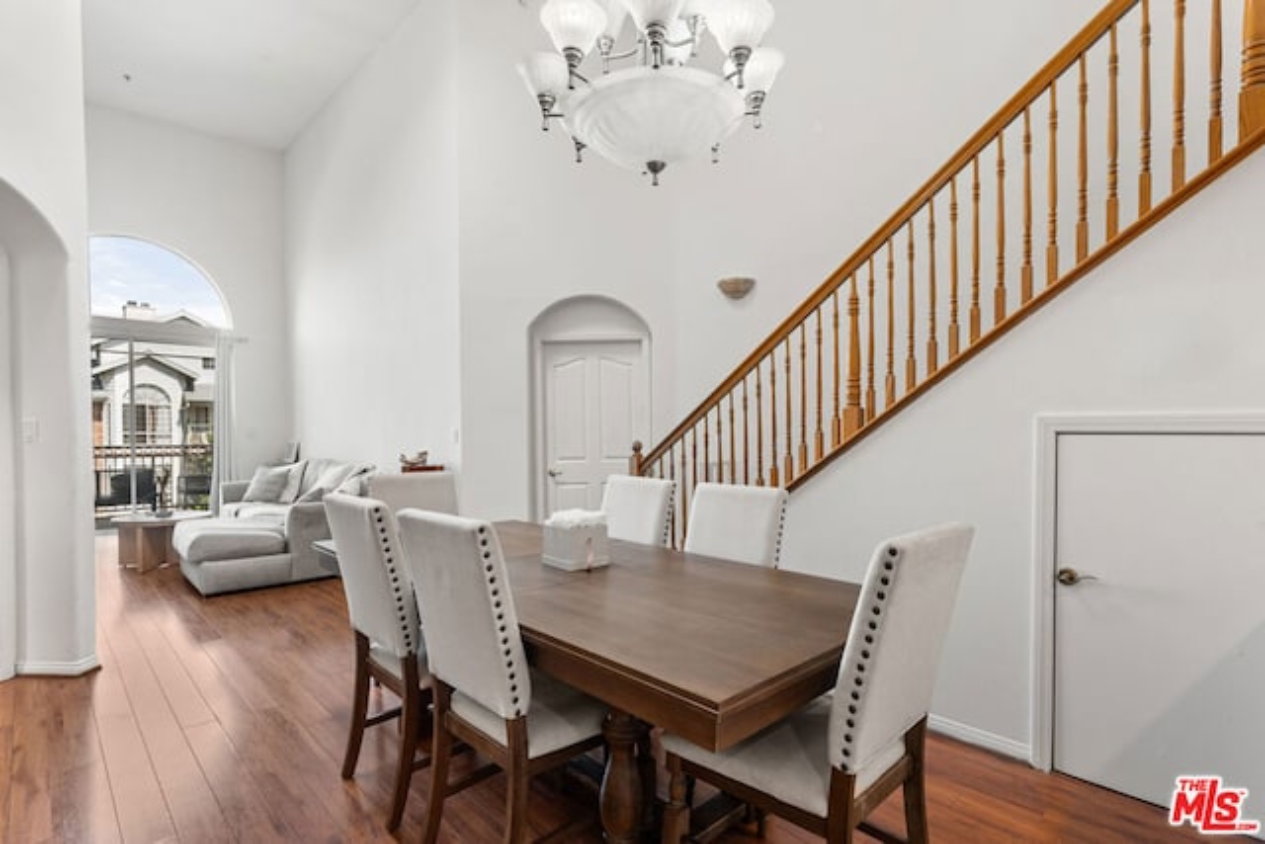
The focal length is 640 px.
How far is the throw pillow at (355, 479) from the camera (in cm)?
529.7
